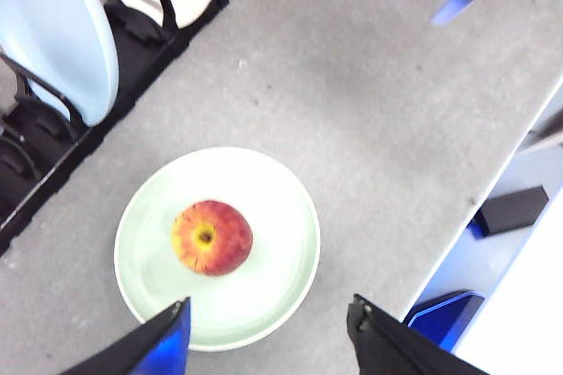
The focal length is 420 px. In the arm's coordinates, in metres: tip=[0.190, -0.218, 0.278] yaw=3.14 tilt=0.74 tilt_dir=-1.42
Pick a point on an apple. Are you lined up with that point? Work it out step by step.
Apple: at (213, 238)
Going straight down, the gripper lands at: (315, 362)
Gap right in the image: about -0.083 m
Gap up in the image: about 0.104 m
Image right, in the arm's axes = (cos(yaw), sin(yaw)) = (cos(3.14), sin(3.14)) = (-1.000, 0.002)
Image up, in the arm's axes = (-sin(yaw), cos(yaw)) = (-0.002, -1.000)
Move = gap right * image right + gap up * image up = -0.083 * (-1.000, 0.002) + 0.104 * (-0.002, -1.000) = (0.083, -0.104) m
Target = tip + move = (0.190, -0.218) + (0.083, -0.104) = (0.273, -0.322) m
Length of the move = sqrt(0.083^2 + (-0.104)^2) = 0.133 m
Lined up (within 0.02 m)? 0.133 >= 0.02, so no
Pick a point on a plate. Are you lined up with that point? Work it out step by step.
Plate: at (274, 280)
Going straight down, the gripper lands at: (315, 362)
Gap right in the image: about -0.036 m
Gap up in the image: about 0.077 m
Image right, in the arm's axes = (cos(yaw), sin(yaw)) = (cos(3.14), sin(3.14)) = (-1.000, 0.002)
Image up, in the arm's axes = (-sin(yaw), cos(yaw)) = (-0.002, -1.000)
Move = gap right * image right + gap up * image up = -0.036 * (-1.000, 0.002) + 0.077 * (-0.002, -1.000) = (0.036, -0.077) m
Target = tip + move = (0.190, -0.218) + (0.036, -0.077) = (0.226, -0.295) m
Length of the move = sqrt(0.036^2 + (-0.077)^2) = 0.085 m
Lined up (within 0.02 m)? 0.085 >= 0.02, so no
